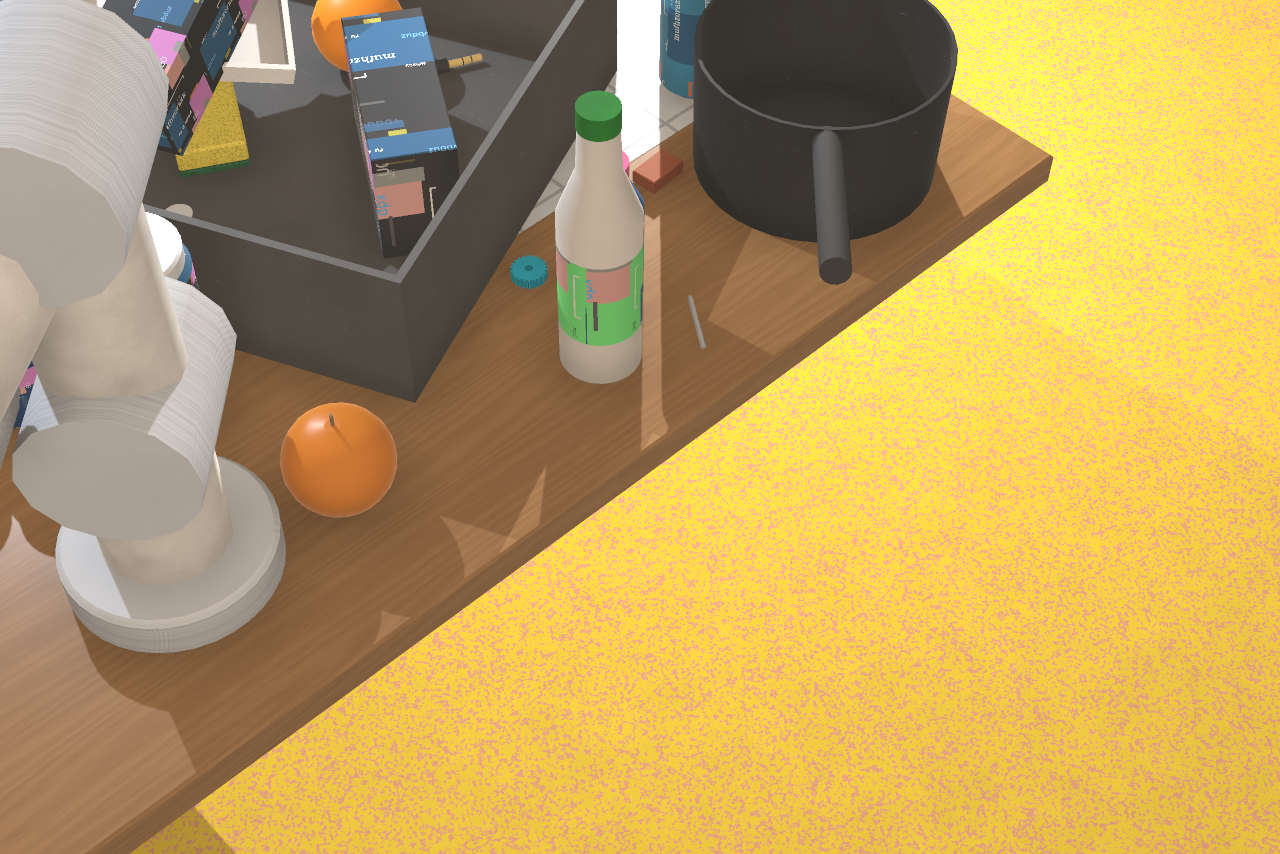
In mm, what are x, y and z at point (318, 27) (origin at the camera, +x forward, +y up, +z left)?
(1502, 325, 261)

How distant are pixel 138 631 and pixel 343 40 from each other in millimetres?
562

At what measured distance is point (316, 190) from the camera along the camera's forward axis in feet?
4.767

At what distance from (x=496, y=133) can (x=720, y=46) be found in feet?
0.803

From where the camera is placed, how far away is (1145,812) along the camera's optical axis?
6.276 feet

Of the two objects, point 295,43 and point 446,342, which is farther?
point 295,43

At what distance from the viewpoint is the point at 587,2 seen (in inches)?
56.38

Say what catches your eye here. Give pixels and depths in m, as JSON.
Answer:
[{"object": "box", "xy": [400, 123], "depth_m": 1.354}, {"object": "block", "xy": [657, 171], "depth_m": 1.458}]

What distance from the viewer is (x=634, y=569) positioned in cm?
210.8

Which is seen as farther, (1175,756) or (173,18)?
(1175,756)

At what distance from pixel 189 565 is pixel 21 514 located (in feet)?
0.530

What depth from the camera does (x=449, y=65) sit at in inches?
60.79

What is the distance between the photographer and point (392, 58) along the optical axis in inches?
55.24

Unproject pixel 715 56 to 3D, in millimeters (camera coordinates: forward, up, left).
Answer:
(1475, 296, -60)

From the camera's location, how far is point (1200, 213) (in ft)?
8.213

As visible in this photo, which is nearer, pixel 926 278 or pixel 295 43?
pixel 295 43

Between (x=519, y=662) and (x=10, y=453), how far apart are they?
83.9 centimetres

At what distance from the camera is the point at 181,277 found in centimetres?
120.3
